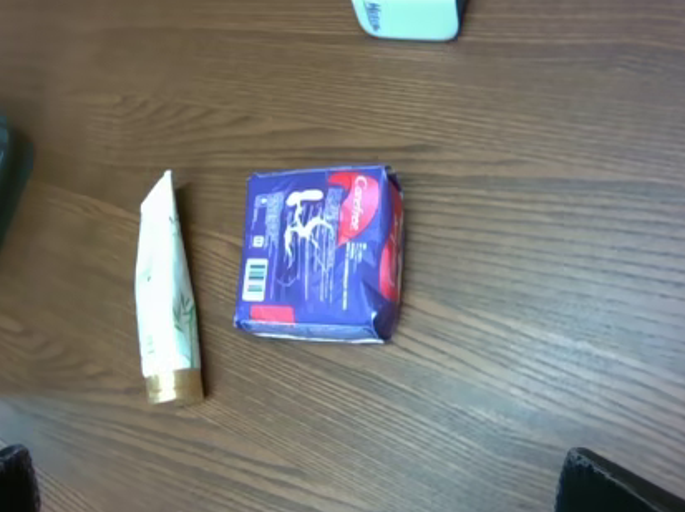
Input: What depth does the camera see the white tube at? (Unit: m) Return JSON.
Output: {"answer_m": 0.462}
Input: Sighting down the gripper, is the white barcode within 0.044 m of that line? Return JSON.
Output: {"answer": false}
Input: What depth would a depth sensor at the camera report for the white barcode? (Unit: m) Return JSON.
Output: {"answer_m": 0.422}
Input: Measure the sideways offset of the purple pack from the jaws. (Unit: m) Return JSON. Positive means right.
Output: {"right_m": 0.017}
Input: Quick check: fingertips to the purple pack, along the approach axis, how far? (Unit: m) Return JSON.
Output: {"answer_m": 0.281}
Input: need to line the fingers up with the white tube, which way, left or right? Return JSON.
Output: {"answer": "left"}
